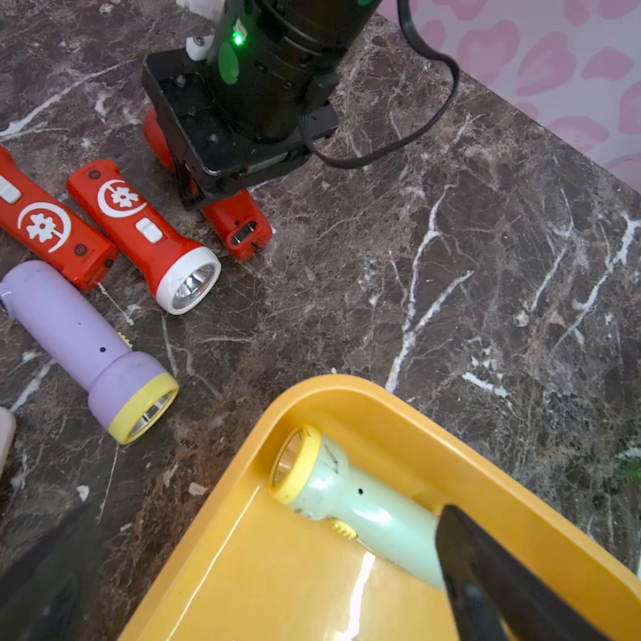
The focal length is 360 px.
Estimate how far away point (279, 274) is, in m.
0.282
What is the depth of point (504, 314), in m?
0.307
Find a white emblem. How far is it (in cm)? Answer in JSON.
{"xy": [41, 228], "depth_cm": 22.8}
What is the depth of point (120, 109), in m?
0.302
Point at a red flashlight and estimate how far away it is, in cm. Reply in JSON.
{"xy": [180, 268], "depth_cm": 22.0}
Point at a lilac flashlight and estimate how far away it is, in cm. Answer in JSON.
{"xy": [123, 377], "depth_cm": 20.0}
